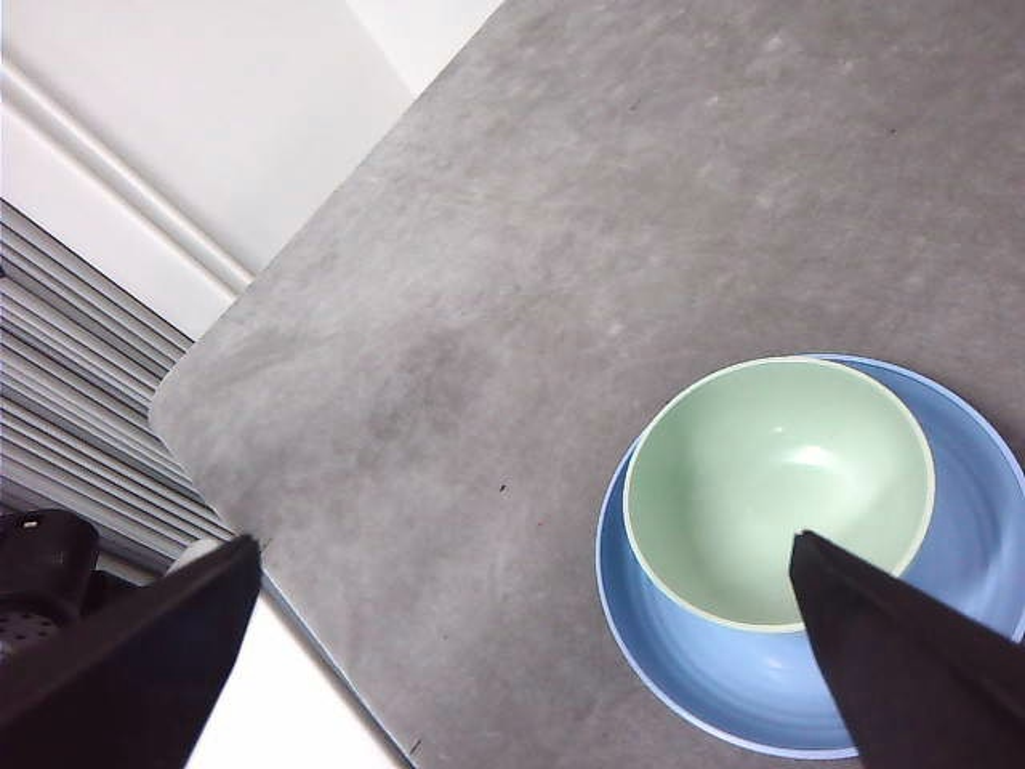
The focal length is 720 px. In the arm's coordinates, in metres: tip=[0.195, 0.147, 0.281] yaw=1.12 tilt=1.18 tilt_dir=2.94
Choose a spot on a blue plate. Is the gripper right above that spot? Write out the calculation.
Blue plate: at (753, 689)
Where the gripper would land: below the picture
Offset right in the picture ≈ -0.023 m
Offset up in the picture ≈ 0.059 m
Picture right, in the arm's axes = (cos(yaw), sin(yaw)) = (cos(1.12), sin(1.12)) = (0.436, 0.900)
Picture up, in the arm's axes = (-sin(yaw), cos(yaw)) = (-0.900, 0.436)
Move = offset right × picture right + offset up × picture up = -0.023 × (0.436, 0.900) + 0.059 × (-0.900, 0.436) = (-0.063, 0.005) m
Target = tip + move = (0.195, 0.147) + (-0.063, 0.005) = (0.132, 0.152) m
Length of the move = √((-0.063)² + 0.005²) = 0.063 m
Lined up (within 0.02 m)? 0.063 ≥ 0.02, so no
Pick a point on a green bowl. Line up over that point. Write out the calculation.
Green bowl: at (780, 447)
Where the gripper would land: below the picture
Offset right in the picture ≈ 0.020 m
Offset up in the picture ≈ 0.167 m
Picture right, in the arm's axes = (cos(yaw), sin(yaw)) = (cos(1.12), sin(1.12)) = (0.436, 0.900)
Picture up, in the arm's axes = (-sin(yaw), cos(yaw)) = (-0.900, 0.436)
Move = offset right × picture right + offset up × picture up = 0.020 × (0.436, 0.900) + 0.167 × (-0.900, 0.436) = (-0.142, 0.091) m
Target = tip + move = (0.195, 0.147) + (-0.142, 0.091) = (0.053, 0.238) m
Length of the move = √((-0.142)² + 0.091²) = 0.169 m
Lined up to begin with (within 0.02 m)? 0.169 ≥ 0.02, so no
